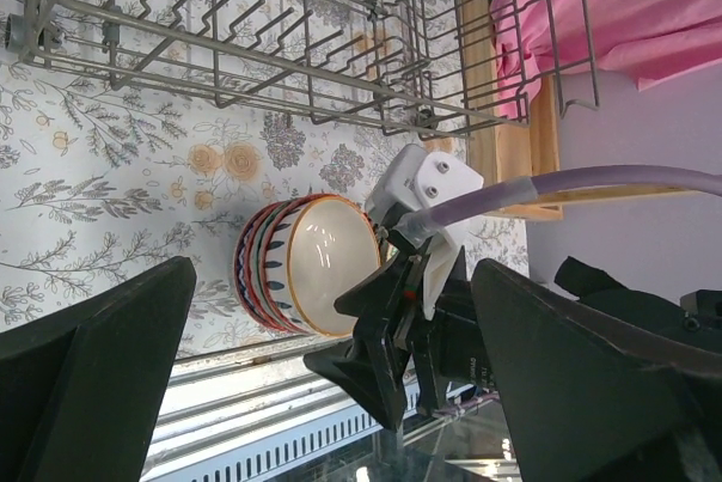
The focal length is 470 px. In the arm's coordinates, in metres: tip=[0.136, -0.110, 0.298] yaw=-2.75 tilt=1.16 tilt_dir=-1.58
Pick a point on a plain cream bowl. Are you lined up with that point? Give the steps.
Plain cream bowl: at (322, 254)
Spot straight below the gripper: (86, 259)
Gap right in the picture: about 0.171 m
Gap up in the picture: about 0.006 m
Picture right, in the arm's axes = (cos(yaw), sin(yaw)) = (cos(-2.75), sin(-2.75)) = (-0.924, -0.382)
Picture up, in the arm's axes = (-sin(yaw), cos(yaw)) = (0.382, -0.924)
Move = gap right * picture right + gap up * picture up = 0.171 * (-0.924, -0.382) + 0.006 * (0.382, -0.924) = (-0.156, -0.071) m
Target = tip + move = (0.136, -0.110) + (-0.156, -0.071) = (-0.020, -0.181) m
Distance to move = sqrt((-0.156)^2 + (-0.071)^2) = 0.171 m
Lined up (within 0.02 m)? 0.171 >= 0.02, so no
